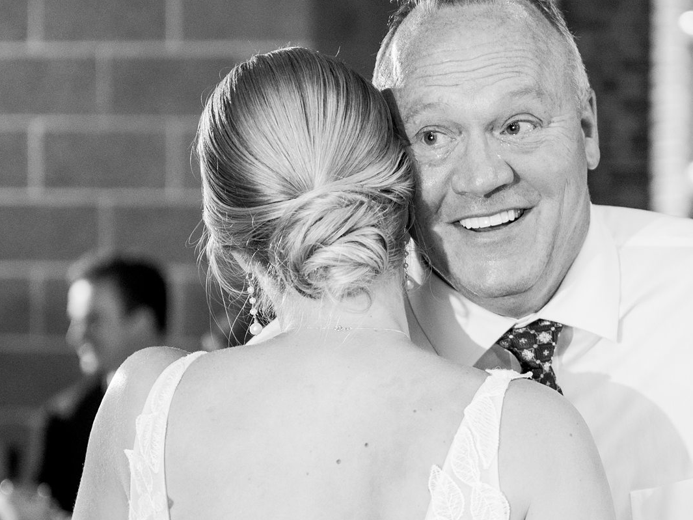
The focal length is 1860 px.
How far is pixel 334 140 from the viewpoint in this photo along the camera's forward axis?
1447 millimetres

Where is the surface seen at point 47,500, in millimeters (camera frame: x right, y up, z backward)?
(-652, -525, -4105)

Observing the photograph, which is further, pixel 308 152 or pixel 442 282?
pixel 442 282

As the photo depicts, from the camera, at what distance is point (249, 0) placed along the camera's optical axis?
212 inches

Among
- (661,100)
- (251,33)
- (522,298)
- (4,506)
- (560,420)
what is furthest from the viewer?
(661,100)

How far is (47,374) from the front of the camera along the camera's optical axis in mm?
5608

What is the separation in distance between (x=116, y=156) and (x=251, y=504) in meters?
4.14

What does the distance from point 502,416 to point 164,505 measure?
291 millimetres

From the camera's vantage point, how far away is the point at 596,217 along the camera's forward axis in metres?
1.90

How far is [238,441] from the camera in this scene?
1.45m

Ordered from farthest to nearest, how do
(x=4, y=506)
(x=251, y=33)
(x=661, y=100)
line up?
(x=661, y=100), (x=251, y=33), (x=4, y=506)

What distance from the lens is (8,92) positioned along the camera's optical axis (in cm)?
560

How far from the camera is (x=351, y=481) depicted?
1.40 m

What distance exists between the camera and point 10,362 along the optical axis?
5635 mm

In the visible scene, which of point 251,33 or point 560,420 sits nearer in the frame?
point 560,420

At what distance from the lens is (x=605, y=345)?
6.02ft

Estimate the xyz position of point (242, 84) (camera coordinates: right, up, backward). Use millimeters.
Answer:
(-81, 137, -1472)

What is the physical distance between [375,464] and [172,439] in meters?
0.19

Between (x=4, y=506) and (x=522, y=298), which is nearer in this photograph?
(x=522, y=298)

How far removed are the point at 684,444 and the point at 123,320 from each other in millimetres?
3114

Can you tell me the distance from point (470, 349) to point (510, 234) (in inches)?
5.8

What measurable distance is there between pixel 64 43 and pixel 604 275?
3.91m

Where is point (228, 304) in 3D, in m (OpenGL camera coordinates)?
(-0.11, -0.04, -1.68)
